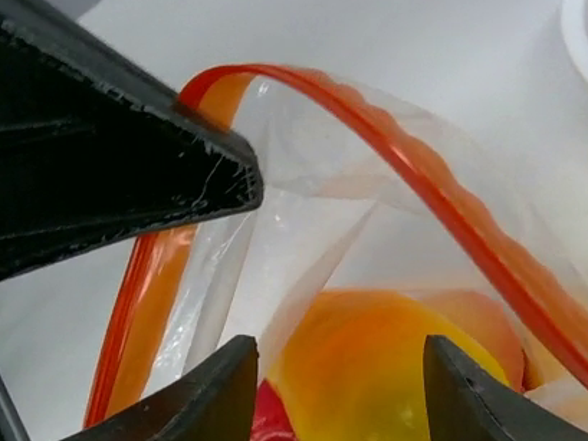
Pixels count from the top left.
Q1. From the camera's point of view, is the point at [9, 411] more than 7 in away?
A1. yes

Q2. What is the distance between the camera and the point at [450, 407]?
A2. Estimated at 0.107 m.

